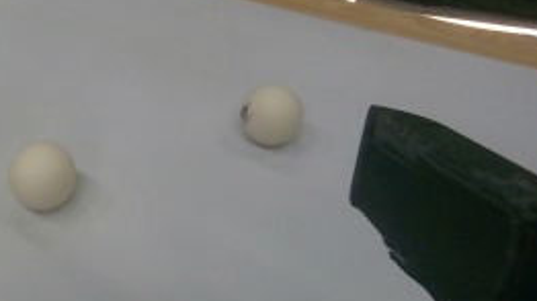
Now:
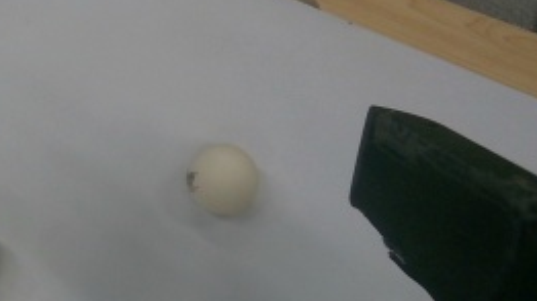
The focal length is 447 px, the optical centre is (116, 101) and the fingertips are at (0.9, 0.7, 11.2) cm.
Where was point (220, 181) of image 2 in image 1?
[269, 113]
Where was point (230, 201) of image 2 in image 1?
[277, 132]
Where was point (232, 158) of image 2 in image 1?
[280, 94]
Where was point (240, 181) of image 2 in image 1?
[287, 112]
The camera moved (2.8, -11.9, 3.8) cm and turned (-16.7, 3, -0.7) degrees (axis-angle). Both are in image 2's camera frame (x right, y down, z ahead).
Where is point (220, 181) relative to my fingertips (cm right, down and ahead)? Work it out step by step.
In image 1: (269, 113)
Lens distortion: small
Without the rotation = (269, 113) rotated by (16.7, -3, 0.7) degrees = (249, -17)
Disparity in y = -17 - 181 = -198 px
Pixels from centre = -17 - 101 = -118 px
Depth = (focal length * move down - pixels from centre * move ahead) / disparity = (447 * (-11.9) - (-118) * 3.8) / (-198) = (-5319.3 - (-448.4)) / (-198) = -4870.9 / (-198) = 24.6 cm
Right of the camera = (x - centre x) * depth / focal length = (220 - 116) * 24.6 / 447 = 5.7 cm
Down from the camera = (y - centre y) * depth / focal length = (181 - 101) * 24.6 / 447 = 4.4 cm
From the fingertips = (right, down, depth) - fingertips = (5.7, 4.4, 24.6) - (0.9, 0.7, 11.2) = (4.8, 3.7, 13.4) cm
Between the fingers? no
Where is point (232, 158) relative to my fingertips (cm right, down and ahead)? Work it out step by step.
In image 1: (280, 94)
Lens distortion: small
Without the rotation = (280, 94) rotated by (16.7, -3, 0.7) degrees = (262, -37)
Disparity in y = -37 - 158 = -195 px
Pixels from centre = -37 - 101 = -138 px
Depth = (focal length * move down - pixels from centre * move ahead) / disparity = (447 * (-11.9) - (-138) * 3.8) / (-195) = (-5319.3 - (-524.4)) / (-195) = -4794.9 / (-195) = 24.6 cm
Right of the camera = (x - centre x) * depth / focal length = (232 - 116) * 24.6 / 447 = 6.4 cm
Down from the camera = (y - centre y) * depth / focal length = (158 - 101) * 24.6 / 447 = 3.1 cm
From the fingertips = (right, down, depth) - fingertips = (6.4, 3.1, 24.6) - (0.9, 0.7, 11.2) = (5.5, 2.4, 13.4) cm
Between the fingers? no
